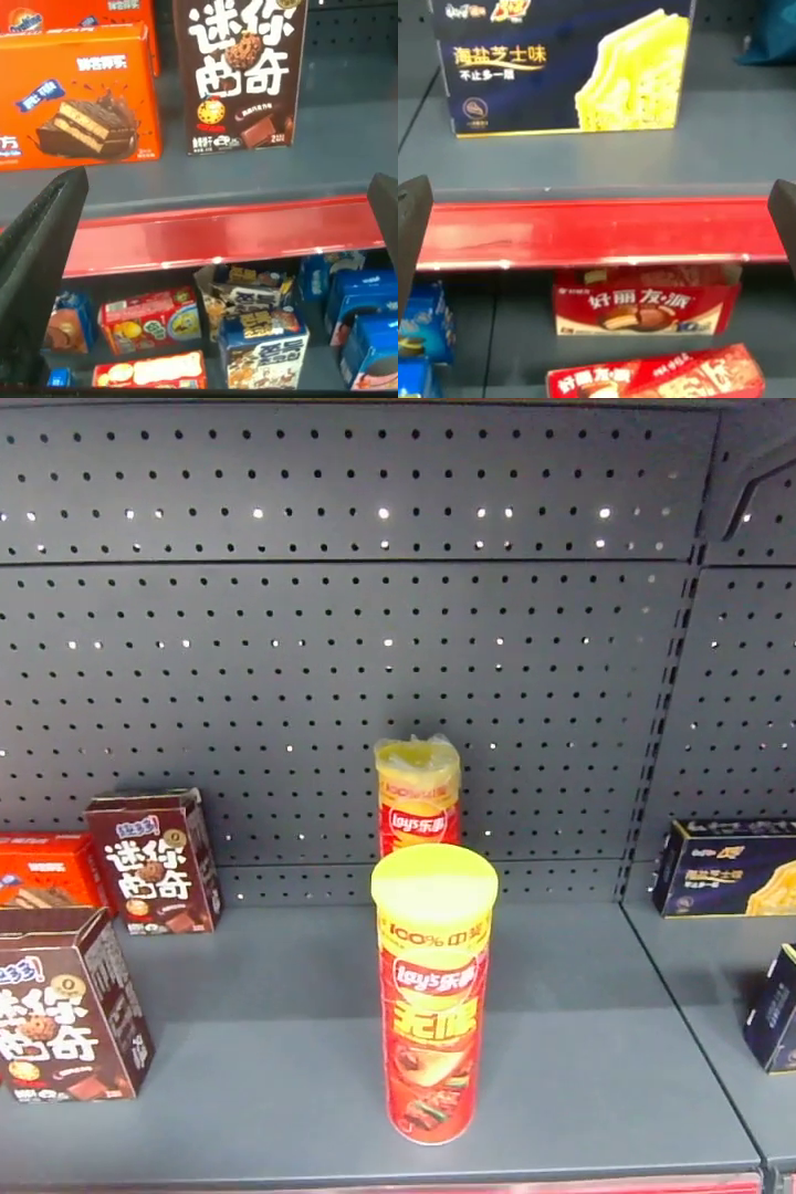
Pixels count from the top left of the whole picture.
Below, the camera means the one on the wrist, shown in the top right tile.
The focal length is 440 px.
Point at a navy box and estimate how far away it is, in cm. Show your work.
Location: (564, 51)
Endpoints: (438, 54), (689, 45)
Size in the image = sqrt((689 - 438)**2 + (54 - 45)**2) = 251 px
True size ~ 18.8 cm
Distance = focal length * true size / size in the image = 440 * 18.8 / 251 = 33.0 cm
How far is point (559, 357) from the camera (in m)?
0.695
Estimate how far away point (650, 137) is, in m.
0.353
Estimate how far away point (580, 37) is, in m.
0.321
